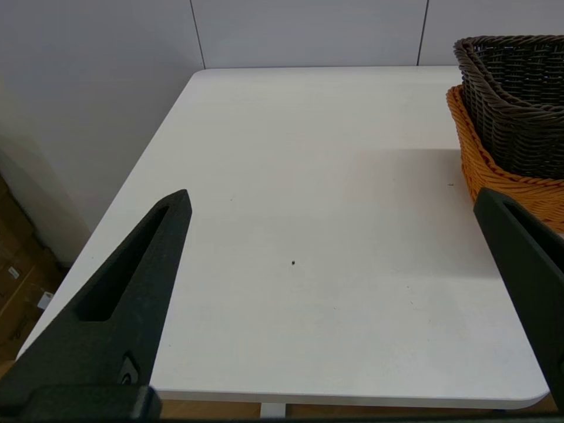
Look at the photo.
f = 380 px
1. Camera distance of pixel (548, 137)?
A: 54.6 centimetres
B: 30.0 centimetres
B
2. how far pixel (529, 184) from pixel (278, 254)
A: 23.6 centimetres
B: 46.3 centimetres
A
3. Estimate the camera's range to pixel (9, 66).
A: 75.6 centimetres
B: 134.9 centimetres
A
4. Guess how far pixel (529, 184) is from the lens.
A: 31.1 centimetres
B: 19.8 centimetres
A
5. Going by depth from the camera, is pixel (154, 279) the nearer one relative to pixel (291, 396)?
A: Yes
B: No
A
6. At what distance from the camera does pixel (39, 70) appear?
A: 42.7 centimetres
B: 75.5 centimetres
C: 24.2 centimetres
B
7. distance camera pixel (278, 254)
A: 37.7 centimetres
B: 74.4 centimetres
A
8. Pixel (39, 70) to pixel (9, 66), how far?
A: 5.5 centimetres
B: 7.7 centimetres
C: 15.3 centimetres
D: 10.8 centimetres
A
